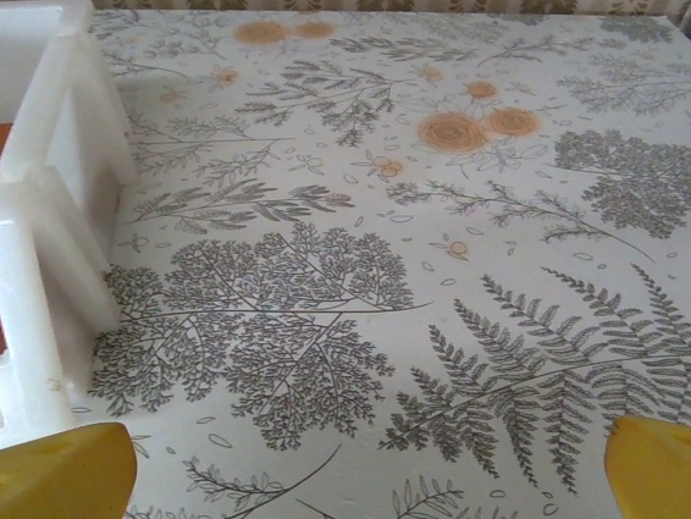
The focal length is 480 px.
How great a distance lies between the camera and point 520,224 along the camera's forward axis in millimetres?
234

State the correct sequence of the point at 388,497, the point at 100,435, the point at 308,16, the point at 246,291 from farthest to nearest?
the point at 308,16 → the point at 246,291 → the point at 388,497 → the point at 100,435

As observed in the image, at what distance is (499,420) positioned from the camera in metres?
0.169

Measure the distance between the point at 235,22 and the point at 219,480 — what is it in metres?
0.344

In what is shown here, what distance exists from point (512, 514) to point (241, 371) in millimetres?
106

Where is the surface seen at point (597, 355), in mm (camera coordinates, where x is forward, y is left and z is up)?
(186, -101, -39)

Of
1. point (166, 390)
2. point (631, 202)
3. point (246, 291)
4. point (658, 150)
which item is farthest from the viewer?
point (658, 150)

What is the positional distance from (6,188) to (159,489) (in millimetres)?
102

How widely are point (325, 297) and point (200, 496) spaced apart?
0.088 meters

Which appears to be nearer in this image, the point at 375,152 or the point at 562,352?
the point at 562,352

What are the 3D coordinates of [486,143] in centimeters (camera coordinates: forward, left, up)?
(27.7, -8.3, 6.8)

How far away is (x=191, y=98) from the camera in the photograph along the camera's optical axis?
12.08 inches

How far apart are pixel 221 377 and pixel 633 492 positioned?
13.9cm

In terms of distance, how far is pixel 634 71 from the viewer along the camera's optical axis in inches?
13.23

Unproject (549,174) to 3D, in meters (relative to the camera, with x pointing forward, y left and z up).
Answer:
(0.260, -0.114, 0.047)

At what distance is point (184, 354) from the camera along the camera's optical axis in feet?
0.615

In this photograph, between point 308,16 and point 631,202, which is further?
point 308,16

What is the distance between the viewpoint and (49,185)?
148 mm

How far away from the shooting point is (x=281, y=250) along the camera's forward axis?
22.3 centimetres

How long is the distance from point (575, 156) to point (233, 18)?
283mm

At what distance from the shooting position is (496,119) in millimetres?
294

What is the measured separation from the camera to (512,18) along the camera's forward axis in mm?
390
